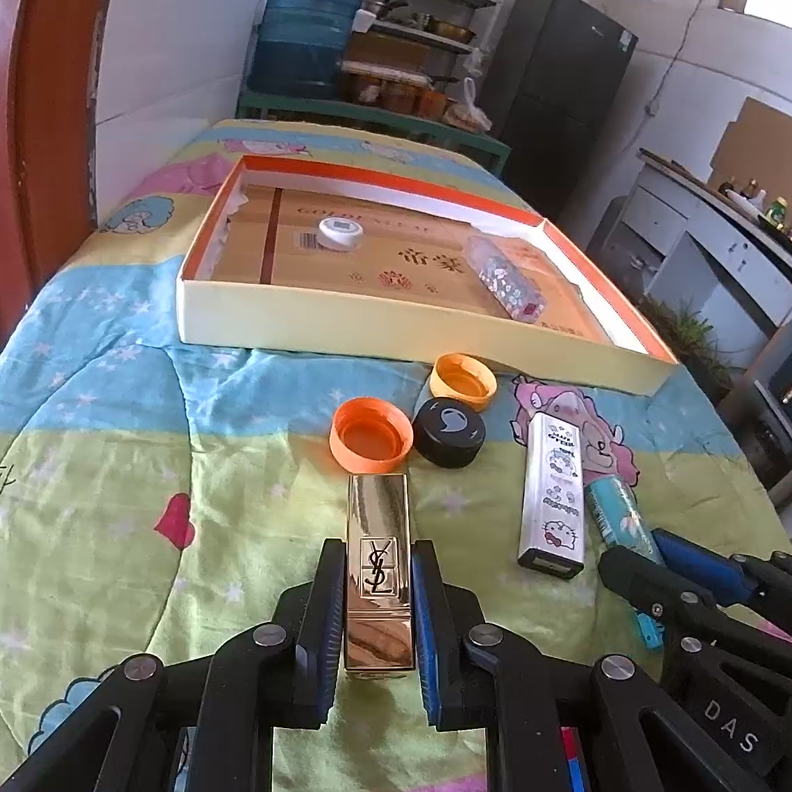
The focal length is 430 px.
**Question:** In the photo, is the orange bottle cap at (460, 377) right or left of the orange-rimmed cardboard tray at (268, 255)?
A: right
B: left
**Answer:** A: right

**Question:** Imagine the robot picked up the gold YSL lipstick case at (380, 602) and placed it at the orange-rimmed cardboard tray at (268, 255). Would it have moved the object closer to the camera or farther from the camera?
A: closer
B: farther
**Answer:** B: farther

**Question:** Please state how far the orange bottle cap at (460, 377) has to travel left/right, up/down and forward/back, in directions relative to the camera, to get to the gold YSL lipstick case at (380, 602).
A: 38 millimetres right, 73 millimetres up, 95 millimetres back
B: 38 millimetres left, 73 millimetres up, 95 millimetres back
C: 38 millimetres right, 73 millimetres down, 95 millimetres back
D: 38 millimetres left, 73 millimetres down, 95 millimetres back
**Answer:** D: 38 millimetres left, 73 millimetres down, 95 millimetres back

**Question:** Thinking about the gold YSL lipstick case at (380, 602), would the black cap at (449, 433) need to go farther away from the camera or closer to the camera to end up in the same spot?
A: closer
B: farther
**Answer:** A: closer

**Question:** Which direction on screen, down or up, brings the gold YSL lipstick case at (380, 602) to the orange-rimmed cardboard tray at (268, 255)?
A: down
B: up
**Answer:** B: up

**Question:** So the gripper opens to 13 millimetres. Is the black cap at (449, 433) too wide for it?
A: No
B: Yes
**Answer:** B: Yes

**Question:** If the black cap at (449, 433) stays put, which way does the orange-rimmed cardboard tray at (268, 255) go to reach it, right or left?
A: right
B: left
**Answer:** A: right

